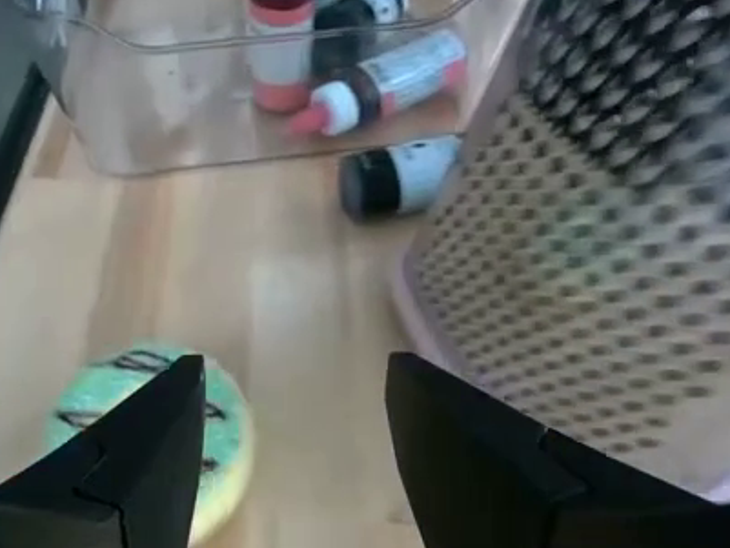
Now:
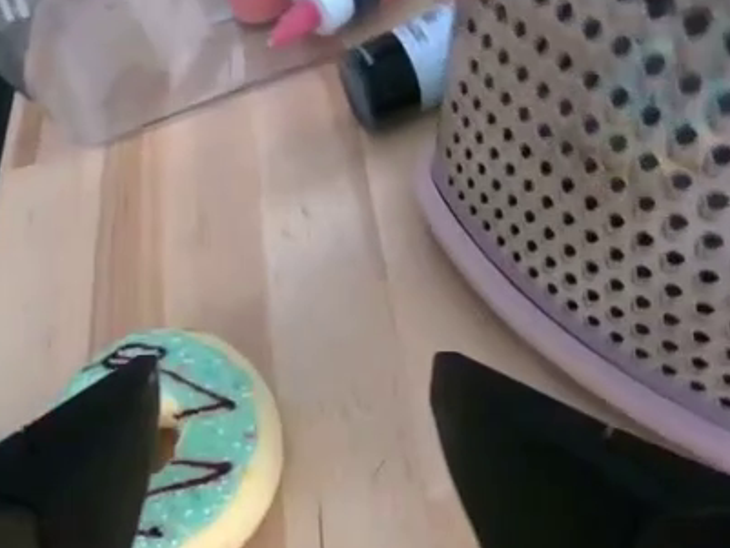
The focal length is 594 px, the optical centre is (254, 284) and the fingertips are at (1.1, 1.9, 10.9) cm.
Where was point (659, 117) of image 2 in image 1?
[578, 264]
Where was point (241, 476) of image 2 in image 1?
[223, 474]
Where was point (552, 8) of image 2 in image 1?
[524, 179]
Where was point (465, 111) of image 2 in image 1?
[446, 227]
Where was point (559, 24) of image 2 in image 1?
[526, 189]
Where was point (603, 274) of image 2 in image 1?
[521, 363]
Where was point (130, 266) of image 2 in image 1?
[133, 284]
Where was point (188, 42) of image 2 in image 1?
[212, 111]
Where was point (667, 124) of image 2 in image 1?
[581, 270]
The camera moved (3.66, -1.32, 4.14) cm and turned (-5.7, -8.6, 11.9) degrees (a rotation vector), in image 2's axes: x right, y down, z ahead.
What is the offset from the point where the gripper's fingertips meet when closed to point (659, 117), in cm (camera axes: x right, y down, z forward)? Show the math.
Match in image 1: (578, 264)
Lens distortion: small
Corrected for the turn = (578, 264) rotated by (5.7, 8.6, -11.9) degrees = (691, 115)
Parallax in x = 691 - 659 = 32 px
Pixels from centre = 691 - 254 = 437 px
Depth = (focal length × move right - pixels from centre × move ahead) / parallax = (594 × 3.66 - 437 × 4.14) / 32 = (2174.04 - 1809.18) / 32 = 364.86 / 32 = 11.4 cm
Right of the camera ≈ 7.9 cm
Down from the camera ≈ -3.3 cm
Offset = (right, down, depth) - fingertips = (7.9, -3.3, 11.4) - (1.1, 1.9, 10.9) = (6.8, -5.2, 0.5) cm
Would the fingertips close on that exact spot? no
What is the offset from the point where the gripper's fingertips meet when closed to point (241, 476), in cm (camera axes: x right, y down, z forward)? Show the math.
Match in image 1: (223, 474)
Lens distortion: small
Corrected for the turn = (223, 474) rotated by (5.7, 8.6, -11.9) degrees = (345, 405)
Parallax in x = 345 - 241 = 104 px
Pixels from centre = 345 - 254 = 91 px
Depth = (focal length × move right - pixels from centre × move ahead) / parallax = (594 × 3.66 - 91 × 4.14) / 104 = (2174.04 - 376.74) / 104 = 1797.3 / 104 = 17.3 cm
Right of the camera = (x - centre x) × depth / focal length = (241 - 254) × 17.3 / 594 = -0.4 cm
Down from the camera = (y - centre y) × depth / focal length = (476 - 284) × 17.3 / 594 = 5.6 cm
Offset = (right, down, depth) - fingertips = (-0.4, 5.6, 17.3) - (1.1, 1.9, 10.9) = (-1.5, 3.7, 6.4) cm
Would the fingertips close on that exact spot? no
